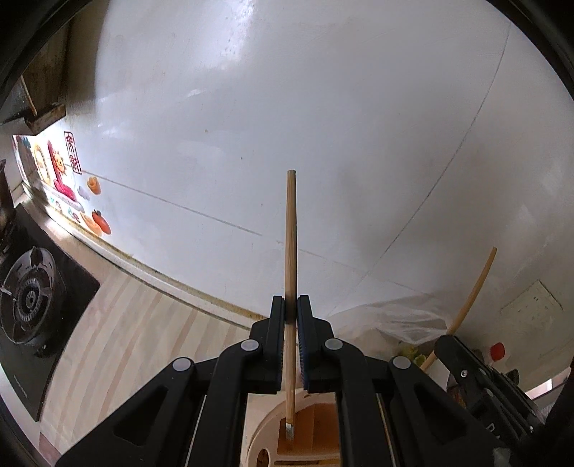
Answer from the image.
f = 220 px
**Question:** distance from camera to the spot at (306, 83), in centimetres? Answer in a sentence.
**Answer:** The spot at (306, 83) is at a depth of 11.6cm.

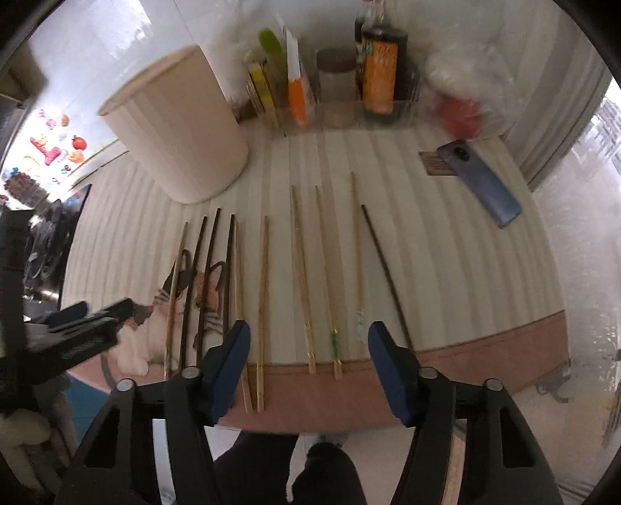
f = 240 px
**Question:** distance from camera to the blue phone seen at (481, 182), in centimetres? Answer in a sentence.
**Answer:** The blue phone seen at (481, 182) is at a depth of 28.8cm.

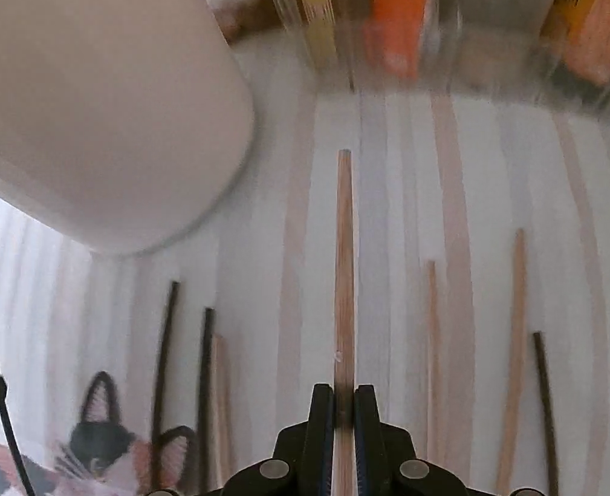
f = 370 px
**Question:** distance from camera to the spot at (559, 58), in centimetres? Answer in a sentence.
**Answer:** The spot at (559, 58) is at a depth of 17.0cm.

